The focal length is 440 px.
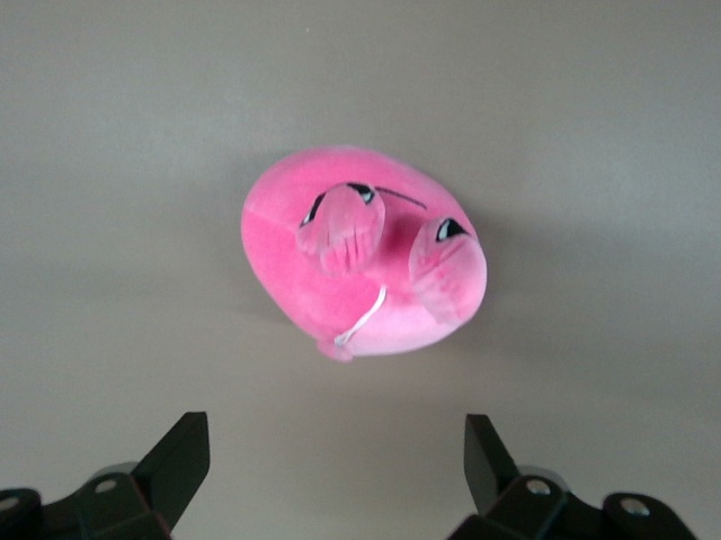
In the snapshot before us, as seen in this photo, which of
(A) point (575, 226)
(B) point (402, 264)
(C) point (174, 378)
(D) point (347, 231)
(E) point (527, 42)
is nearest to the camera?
(D) point (347, 231)

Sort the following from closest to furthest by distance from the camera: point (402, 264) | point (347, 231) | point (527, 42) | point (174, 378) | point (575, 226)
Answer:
point (347, 231)
point (402, 264)
point (527, 42)
point (575, 226)
point (174, 378)

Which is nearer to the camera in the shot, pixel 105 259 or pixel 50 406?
pixel 105 259

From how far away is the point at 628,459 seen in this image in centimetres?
44.5

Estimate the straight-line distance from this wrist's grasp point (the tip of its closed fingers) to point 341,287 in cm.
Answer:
11.5

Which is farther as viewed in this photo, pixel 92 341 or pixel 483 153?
pixel 92 341

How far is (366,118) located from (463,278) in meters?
0.22

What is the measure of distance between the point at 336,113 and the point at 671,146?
298 millimetres

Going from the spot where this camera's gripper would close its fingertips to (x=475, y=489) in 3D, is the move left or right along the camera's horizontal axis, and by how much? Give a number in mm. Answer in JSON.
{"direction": "right", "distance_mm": 44}

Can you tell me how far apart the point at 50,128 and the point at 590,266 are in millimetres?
500

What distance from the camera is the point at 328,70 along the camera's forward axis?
0.37 m

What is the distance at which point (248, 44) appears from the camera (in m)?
0.36

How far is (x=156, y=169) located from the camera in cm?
38.4

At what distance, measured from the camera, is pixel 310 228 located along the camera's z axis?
0.735ft

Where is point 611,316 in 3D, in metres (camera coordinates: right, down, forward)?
(0.236, 0.040, 0.414)

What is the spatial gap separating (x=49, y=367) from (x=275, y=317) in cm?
22.9

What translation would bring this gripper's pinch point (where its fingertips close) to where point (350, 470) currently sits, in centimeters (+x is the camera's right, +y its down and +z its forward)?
(-0.3, 13.9, 28.2)

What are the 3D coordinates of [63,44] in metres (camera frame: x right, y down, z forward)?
(-0.252, -0.193, 0.363)

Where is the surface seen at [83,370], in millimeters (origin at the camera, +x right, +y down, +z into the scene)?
(-273, 94, 422)

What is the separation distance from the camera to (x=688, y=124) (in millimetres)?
379

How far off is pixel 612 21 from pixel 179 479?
17.51 inches

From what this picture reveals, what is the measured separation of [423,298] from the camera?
0.23 meters

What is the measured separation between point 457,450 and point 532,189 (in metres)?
0.27

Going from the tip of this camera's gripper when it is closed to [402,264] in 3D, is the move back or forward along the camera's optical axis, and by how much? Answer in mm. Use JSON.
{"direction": "forward", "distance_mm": 87}

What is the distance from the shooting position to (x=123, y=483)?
10.6 centimetres

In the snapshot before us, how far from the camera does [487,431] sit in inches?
5.30

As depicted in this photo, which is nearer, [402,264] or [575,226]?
[402,264]
